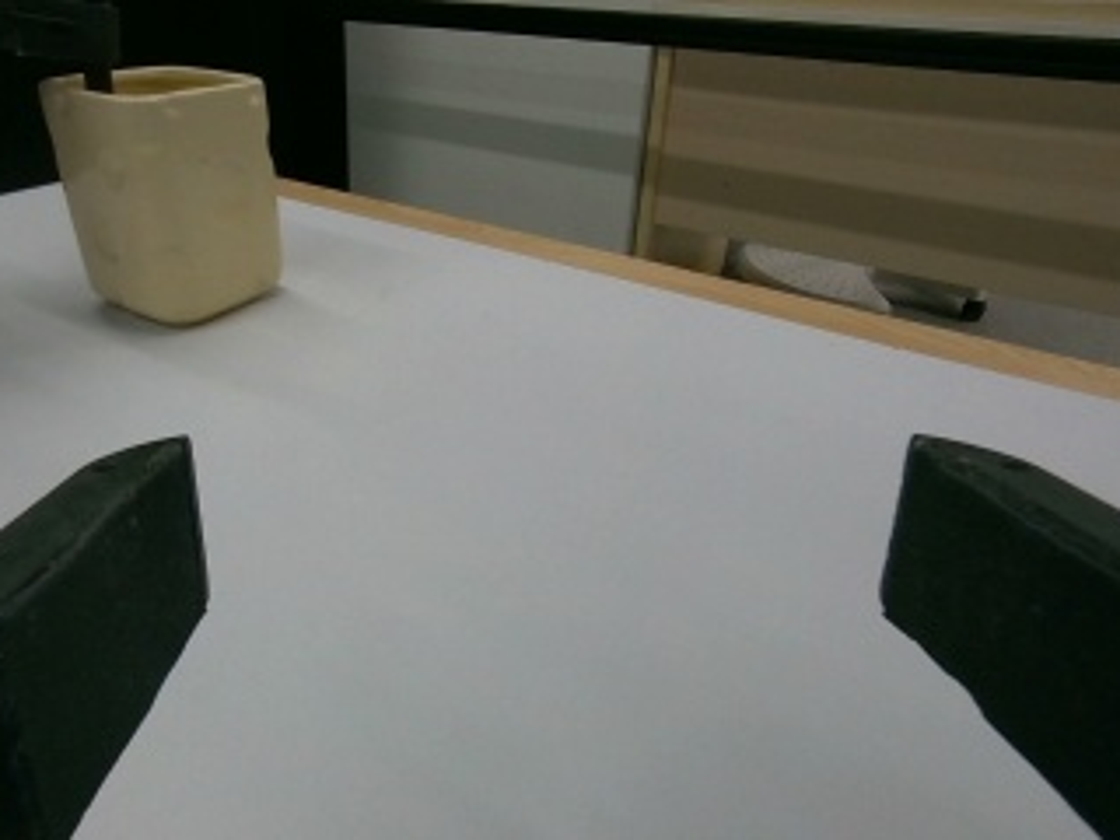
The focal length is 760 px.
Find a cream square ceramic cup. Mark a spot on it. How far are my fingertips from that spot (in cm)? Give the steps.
Where the fingertips would meet: at (538, 463), depth ≈ 11.2 cm
Cream square ceramic cup: at (162, 141), depth ≈ 33.0 cm
Ahead = object depth − fingertip depth = 33.0 − 11.2 = 21.8 cm
Right of the fingertips ≈ -14.6 cm
Down from the fingertips ≈ -12.8 cm
Total distance = √(ahead² + right² + down²) = √(21.8² + (-14.6)² + (-12.8)²) = 29.2 cm
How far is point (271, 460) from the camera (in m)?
0.284
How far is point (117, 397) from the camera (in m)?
0.322
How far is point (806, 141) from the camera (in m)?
1.315
